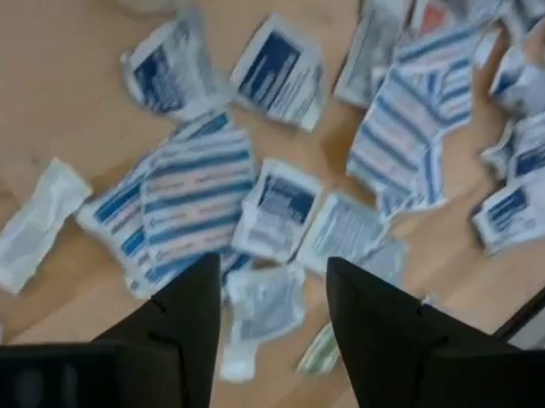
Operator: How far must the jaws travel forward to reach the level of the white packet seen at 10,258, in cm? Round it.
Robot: ~4 cm
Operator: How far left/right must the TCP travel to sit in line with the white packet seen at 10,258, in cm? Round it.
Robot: Left: 11 cm
